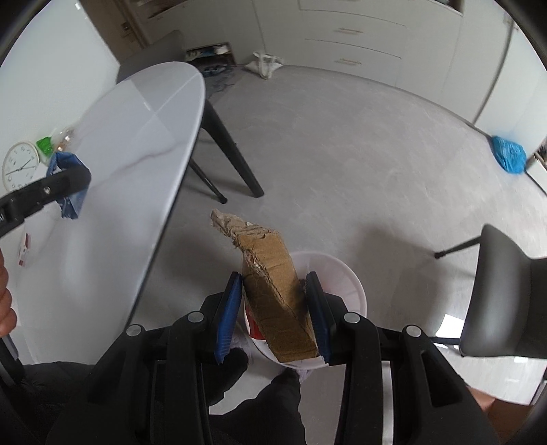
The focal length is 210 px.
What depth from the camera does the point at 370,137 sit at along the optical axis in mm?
1135

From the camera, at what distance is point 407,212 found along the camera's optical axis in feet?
3.072

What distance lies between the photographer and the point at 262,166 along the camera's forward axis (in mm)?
1182

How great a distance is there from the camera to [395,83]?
120.8 cm

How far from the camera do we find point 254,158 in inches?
47.87

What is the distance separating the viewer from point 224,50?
1.544 metres

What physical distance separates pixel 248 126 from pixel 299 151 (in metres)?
0.441

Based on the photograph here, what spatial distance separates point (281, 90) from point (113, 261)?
5.485ft

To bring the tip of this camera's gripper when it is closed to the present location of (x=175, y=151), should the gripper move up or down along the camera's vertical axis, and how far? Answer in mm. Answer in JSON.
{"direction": "up", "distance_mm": 163}

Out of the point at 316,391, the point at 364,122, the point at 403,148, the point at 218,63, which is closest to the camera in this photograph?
the point at 316,391

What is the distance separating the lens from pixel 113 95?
0.568 metres

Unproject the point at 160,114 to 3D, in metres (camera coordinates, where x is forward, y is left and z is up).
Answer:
(0.372, 0.249, 0.248)

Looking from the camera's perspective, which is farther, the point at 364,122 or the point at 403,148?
the point at 364,122

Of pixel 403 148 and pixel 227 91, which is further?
pixel 227 91

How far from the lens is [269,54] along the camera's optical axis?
1484mm

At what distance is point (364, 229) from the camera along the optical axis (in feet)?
3.111

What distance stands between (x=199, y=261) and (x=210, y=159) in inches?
25.92

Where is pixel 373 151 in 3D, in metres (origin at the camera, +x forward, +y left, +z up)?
(1.095, -0.597, 0.447)

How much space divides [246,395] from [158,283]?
75.2 centimetres

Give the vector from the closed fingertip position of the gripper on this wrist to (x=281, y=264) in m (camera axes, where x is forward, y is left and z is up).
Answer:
(-0.015, -0.003, 0.016)

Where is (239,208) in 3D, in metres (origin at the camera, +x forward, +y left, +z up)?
(1.110, 0.176, 0.097)

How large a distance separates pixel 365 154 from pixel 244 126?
822 mm

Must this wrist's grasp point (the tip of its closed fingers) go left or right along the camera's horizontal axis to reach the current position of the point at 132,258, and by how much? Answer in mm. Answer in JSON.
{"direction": "left", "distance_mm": 201}

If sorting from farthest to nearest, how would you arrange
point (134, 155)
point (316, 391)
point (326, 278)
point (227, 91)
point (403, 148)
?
1. point (227, 91)
2. point (403, 148)
3. point (316, 391)
4. point (326, 278)
5. point (134, 155)

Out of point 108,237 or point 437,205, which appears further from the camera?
point 437,205

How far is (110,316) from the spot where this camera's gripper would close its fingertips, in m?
0.282

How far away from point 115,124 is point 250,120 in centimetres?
107.2
